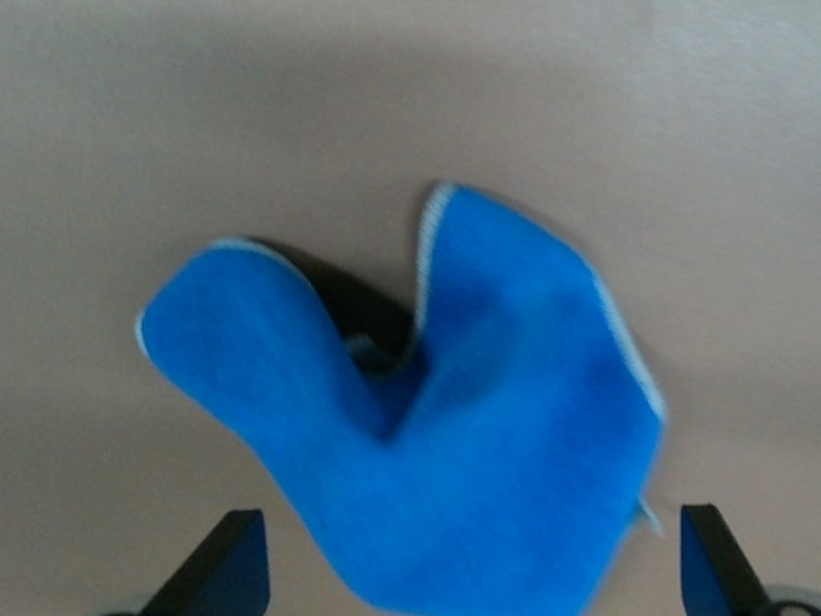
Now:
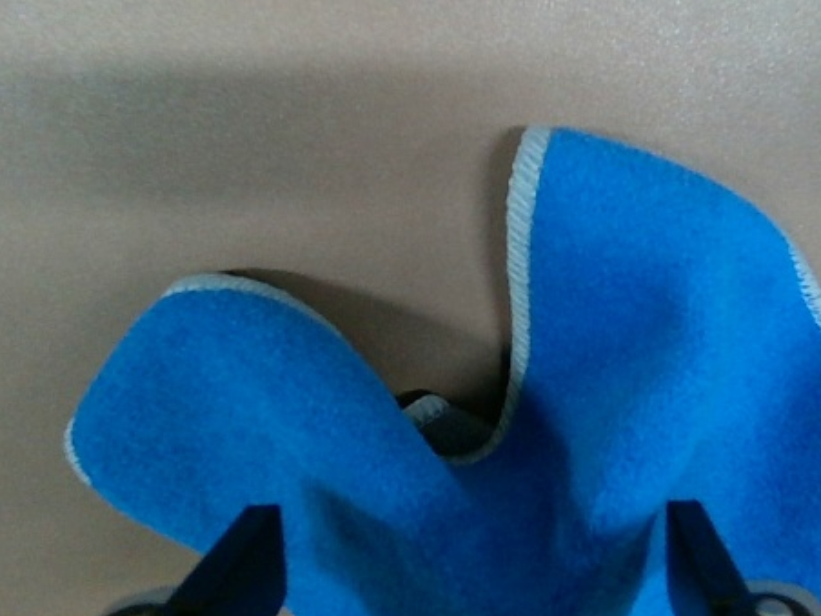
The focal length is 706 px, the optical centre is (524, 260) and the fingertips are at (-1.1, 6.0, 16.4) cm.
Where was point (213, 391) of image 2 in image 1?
[231, 308]
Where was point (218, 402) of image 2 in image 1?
[233, 315]
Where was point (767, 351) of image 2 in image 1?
[571, 340]
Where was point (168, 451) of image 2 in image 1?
[198, 341]
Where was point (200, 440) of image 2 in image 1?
[219, 337]
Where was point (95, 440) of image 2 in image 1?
[155, 328]
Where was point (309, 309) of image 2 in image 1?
[297, 270]
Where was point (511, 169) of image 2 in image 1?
[425, 206]
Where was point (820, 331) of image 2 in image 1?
[606, 332]
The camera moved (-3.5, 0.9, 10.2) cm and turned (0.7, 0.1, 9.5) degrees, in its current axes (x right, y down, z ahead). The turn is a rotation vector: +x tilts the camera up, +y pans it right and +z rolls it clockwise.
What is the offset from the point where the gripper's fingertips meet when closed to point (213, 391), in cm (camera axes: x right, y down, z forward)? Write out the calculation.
Match in image 1: (231, 308)
Lens distortion: small
With the camera's turn undone = (231, 308) rotated by (-0.7, -0.1, -9.5) degrees = (242, 365)
Disparity in x = 242 - 213 = 29 px
Pixels from centre = 242 - 524 = -282 px
Depth = (focal length * move right - pixels from centre * move ahead) / disparity = (706 * (-3.5) - (-282) * 10.2) / 29 = (-2471 - (-2876.4)) / 29 = 405.4 / 29 = 14.0 cm
Right of the camera = (x - centre x) * depth / focal length = (213 - 524) * 14.0 / 706 = -6.2 cm
Down from the camera = (y - centre y) * depth / focal length = (391 - 260) * 14.0 / 706 = 2.6 cm
From the fingertips = (right, down, depth) - fingertips = (-6.2, 2.6, 14.0) - (-1.1, 6.0, 16.4) = (-5.1, -3.4, -2.4) cm
Would the fingertips close on that exact spot? no
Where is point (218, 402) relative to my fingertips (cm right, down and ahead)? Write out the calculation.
Match in image 1: (233, 315)
Lens distortion: small, but there's too little parallax to triangulate reliably
Depth ~ 14.5 cm
Right of the camera = (x - centre x) * depth / focal length = (218 - 524) * 14.5 / 706 = -6.3 cm
Down from the camera = (y - centre y) * depth / focal length = (402 - 260) * 14.5 / 706 = 2.9 cm
From the fingertips = (right, down, depth) - fingertips = (-6.3, 2.9, 14.5) - (-1.1, 6.0, 16.4) = (-5.2, -3.1, -1.9) cm
Would the fingertips close on that exact spot? no
